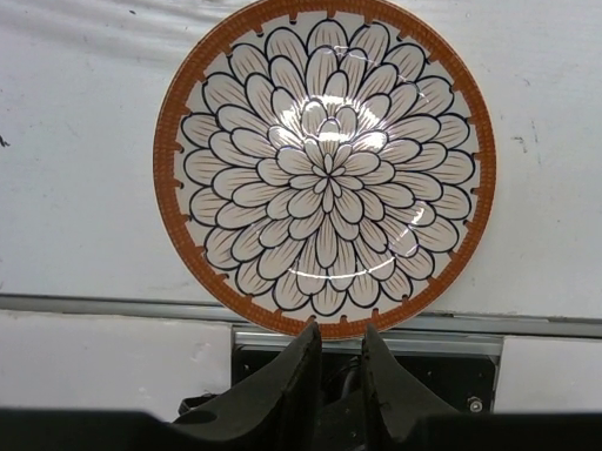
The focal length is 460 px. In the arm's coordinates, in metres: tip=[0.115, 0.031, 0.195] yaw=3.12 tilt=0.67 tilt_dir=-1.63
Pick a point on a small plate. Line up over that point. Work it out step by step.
Small plate: at (325, 149)
Where the gripper would land: (342, 253)
Offset right in the image ≈ -0.011 m
Offset up in the image ≈ 0.068 m
Image right, in the arm's axes = (cos(yaw), sin(yaw)) = (cos(3.12), sin(3.12)) = (-1.000, 0.022)
Image up, in the arm's axes = (-sin(yaw), cos(yaw)) = (-0.022, -1.000)
Move = offset right * image right + offset up * image up = -0.011 * (-1.000, 0.022) + 0.068 * (-0.022, -1.000) = (0.010, -0.068) m
Target = tip + move = (0.115, 0.031) + (0.010, -0.068) = (0.125, -0.037) m
Distance to move = sqrt(0.010^2 + (-0.068)^2) = 0.069 m
Already lined up (within 0.02 m)? 0.069 >= 0.02, so no
